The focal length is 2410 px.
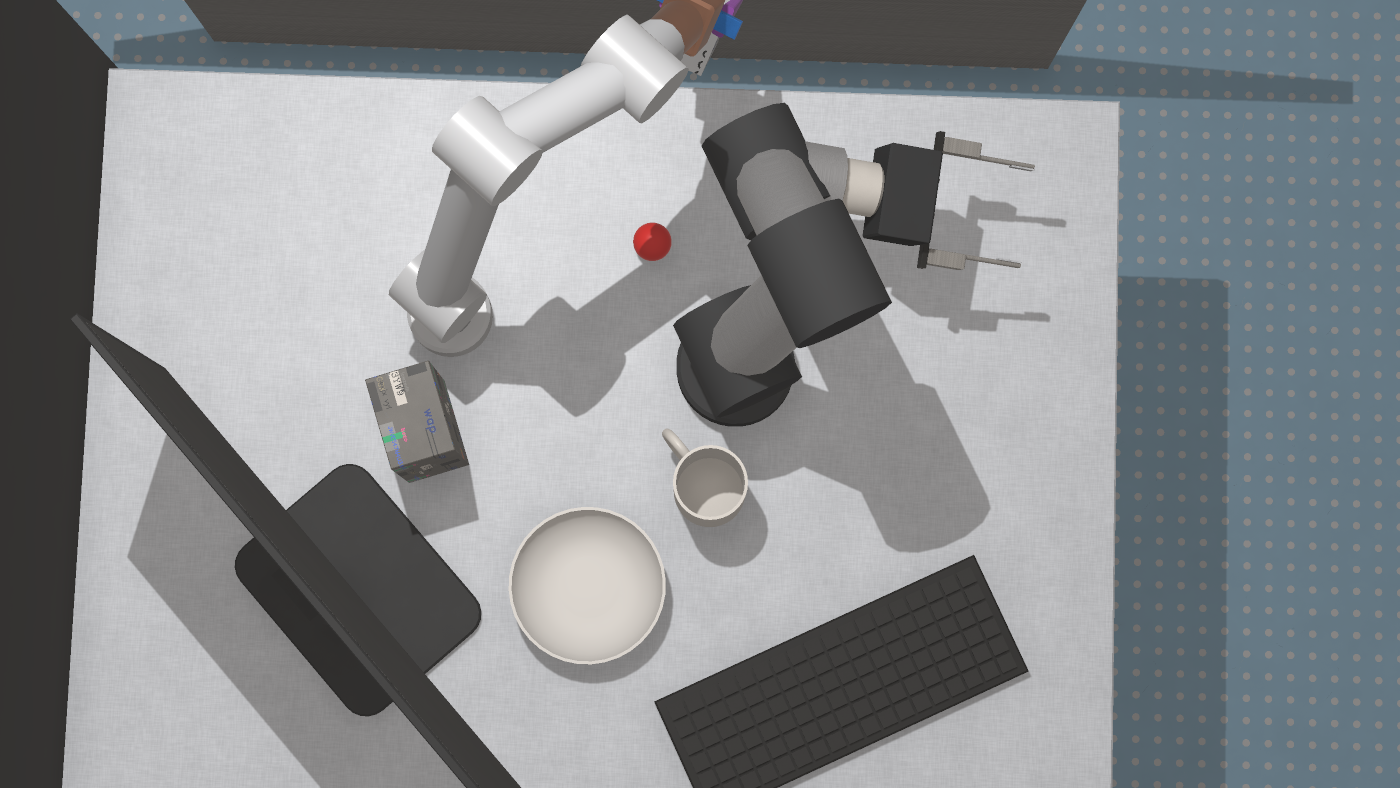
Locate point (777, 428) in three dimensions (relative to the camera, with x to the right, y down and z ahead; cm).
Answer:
(8.0, 3.6, 247.8)

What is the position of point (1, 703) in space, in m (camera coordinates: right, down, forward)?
(-0.641, 0.284, 2.207)

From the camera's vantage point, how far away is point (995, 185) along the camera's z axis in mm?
2511

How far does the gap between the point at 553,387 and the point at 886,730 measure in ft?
1.60

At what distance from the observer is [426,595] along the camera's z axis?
2.45 meters

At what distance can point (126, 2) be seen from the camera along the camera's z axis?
3.15 meters

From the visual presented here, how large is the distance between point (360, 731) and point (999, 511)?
27.11 inches

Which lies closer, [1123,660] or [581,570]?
[581,570]

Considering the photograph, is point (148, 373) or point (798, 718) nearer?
point (148, 373)

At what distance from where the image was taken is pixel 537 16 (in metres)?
2.98

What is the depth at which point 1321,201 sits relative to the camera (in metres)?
3.13

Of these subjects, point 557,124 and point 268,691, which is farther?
point 268,691

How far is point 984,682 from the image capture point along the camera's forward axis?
243.3 cm

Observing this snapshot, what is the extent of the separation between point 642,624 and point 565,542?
0.381 ft

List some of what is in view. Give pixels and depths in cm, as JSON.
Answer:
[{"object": "monitor", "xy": [359, 555], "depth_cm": 245.0}, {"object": "box", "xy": [417, 422], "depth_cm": 232.3}]

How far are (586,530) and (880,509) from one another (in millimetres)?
302

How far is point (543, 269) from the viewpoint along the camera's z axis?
2.50m

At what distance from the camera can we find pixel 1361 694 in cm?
304.8
